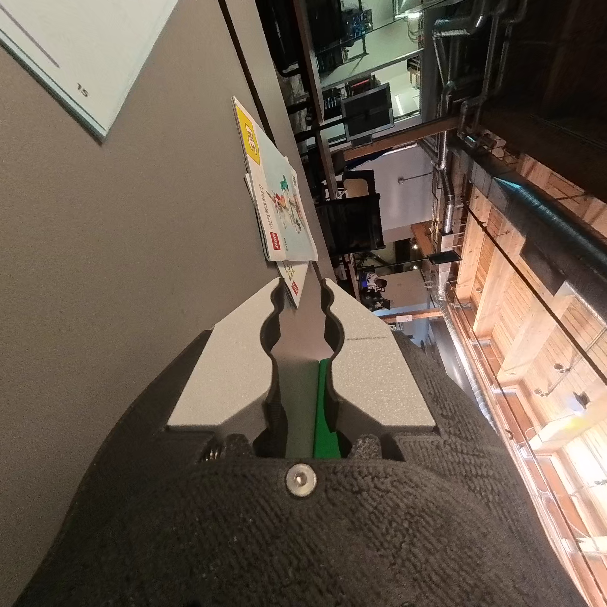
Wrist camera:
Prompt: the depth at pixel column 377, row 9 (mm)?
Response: 4273 millimeters

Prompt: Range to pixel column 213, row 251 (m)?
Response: 0.138 meters

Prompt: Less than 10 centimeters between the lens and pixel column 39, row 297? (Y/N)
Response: Y

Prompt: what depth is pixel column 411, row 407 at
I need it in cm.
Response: 6.8 centimeters

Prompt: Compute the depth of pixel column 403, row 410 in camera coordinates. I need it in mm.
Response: 67 millimeters

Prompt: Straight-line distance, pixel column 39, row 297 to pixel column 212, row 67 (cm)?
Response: 19.2 centimeters

